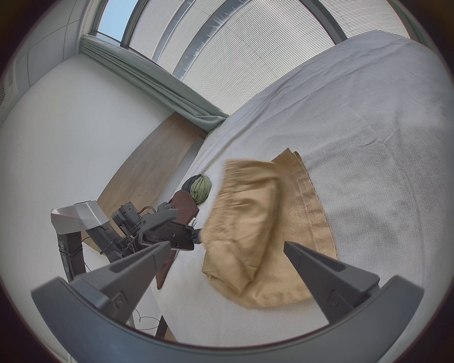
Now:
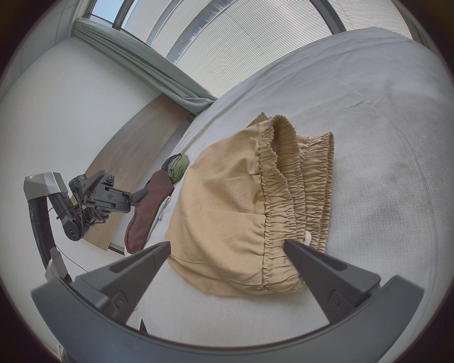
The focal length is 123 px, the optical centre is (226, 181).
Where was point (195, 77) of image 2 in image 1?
[205, 95]
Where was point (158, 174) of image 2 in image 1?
[179, 194]
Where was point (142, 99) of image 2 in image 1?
[156, 118]
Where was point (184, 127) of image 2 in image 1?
[198, 144]
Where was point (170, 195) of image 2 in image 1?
[196, 216]
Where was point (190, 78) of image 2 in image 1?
[201, 97]
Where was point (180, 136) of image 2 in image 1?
[194, 153]
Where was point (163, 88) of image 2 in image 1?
[175, 106]
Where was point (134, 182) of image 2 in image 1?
[153, 199]
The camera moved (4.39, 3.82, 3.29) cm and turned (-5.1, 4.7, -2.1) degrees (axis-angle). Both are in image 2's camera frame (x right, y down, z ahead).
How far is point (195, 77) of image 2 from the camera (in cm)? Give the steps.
In image 1: (205, 95)
Lens distortion: too large to triangulate
Depth by eye ≈ 95.1 cm
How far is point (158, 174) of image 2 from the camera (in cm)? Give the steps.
In image 1: (179, 194)
Lens distortion: too large to triangulate
Depth by eye ≈ 52.0 cm
